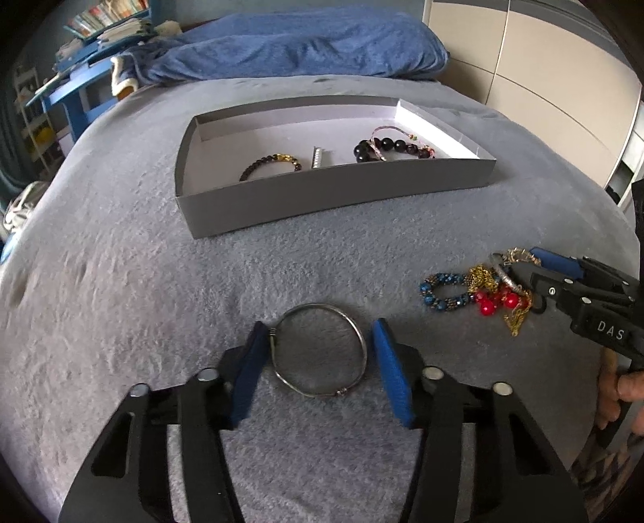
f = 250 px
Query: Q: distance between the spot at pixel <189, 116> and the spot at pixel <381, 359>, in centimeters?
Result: 47
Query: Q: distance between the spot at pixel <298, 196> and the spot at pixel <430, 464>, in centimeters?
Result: 15
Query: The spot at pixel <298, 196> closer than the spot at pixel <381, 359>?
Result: No.
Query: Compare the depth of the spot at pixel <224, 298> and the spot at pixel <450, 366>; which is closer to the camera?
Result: spot at pixel <450, 366>
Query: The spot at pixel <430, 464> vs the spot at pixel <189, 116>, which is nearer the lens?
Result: spot at pixel <430, 464>
